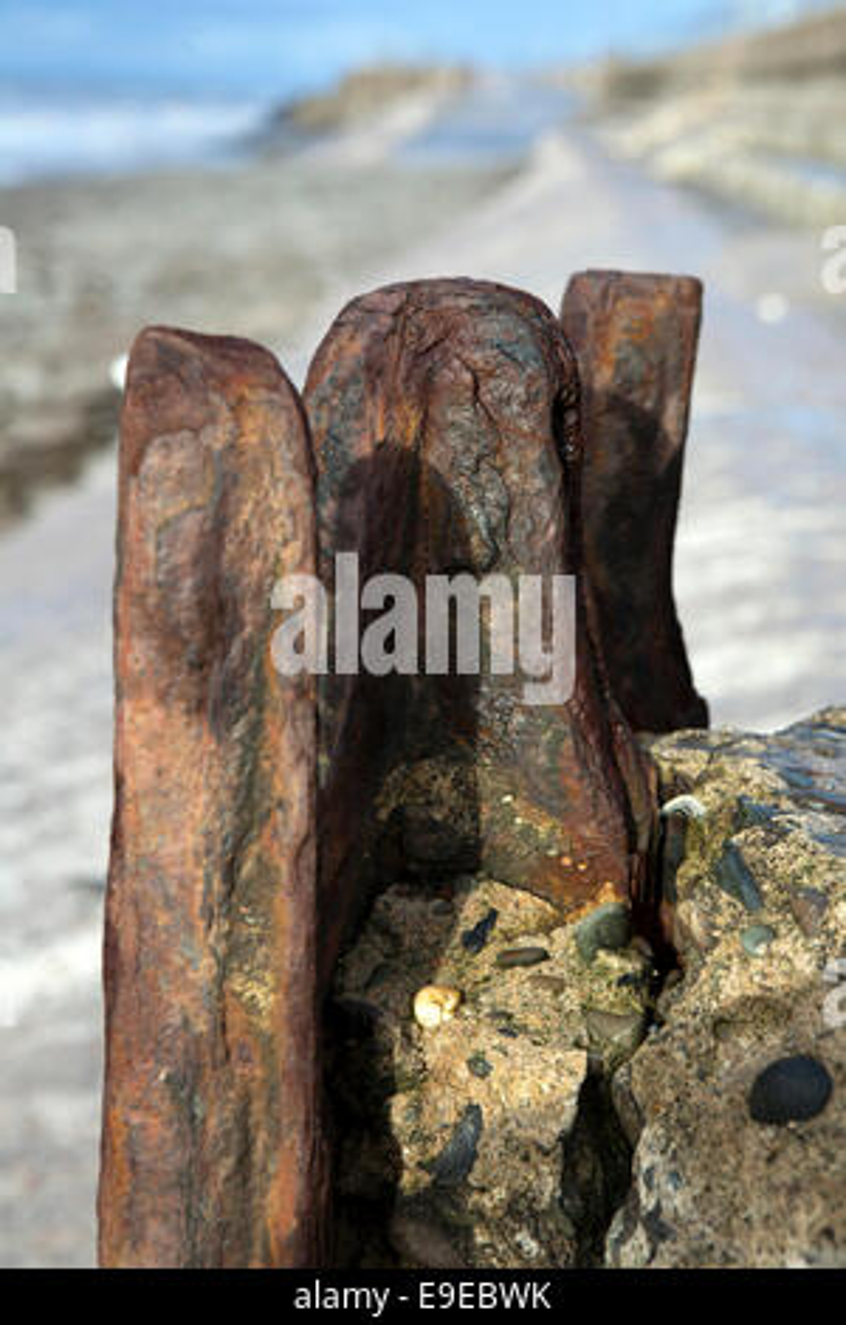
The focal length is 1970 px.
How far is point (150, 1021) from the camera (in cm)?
56.7
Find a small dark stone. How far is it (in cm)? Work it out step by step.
Location: (791, 1089)
Edge pixels: (751, 1109), (827, 1075)
Size in pixels = √((827 − 751)² + (1109 − 1075)²) = 83 px
Real size ≈ 2.5 cm
Depth = focal length × real size ÷ size in pixels = 1970 × 2.5 ÷ 83 = 59.3 cm
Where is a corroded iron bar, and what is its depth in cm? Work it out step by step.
Location: (210, 827)
Edge pixels: (201, 336), (210, 1258)
Size in pixels = √((210 − 201)² + (1258 − 336)²) = 922 px
Real size ≈ 26.3 cm
Depth = focal length × real size ÷ size in pixels = 1970 × 26.3 ÷ 922 = 56.2 cm
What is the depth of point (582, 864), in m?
0.678
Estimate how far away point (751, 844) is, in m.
0.668
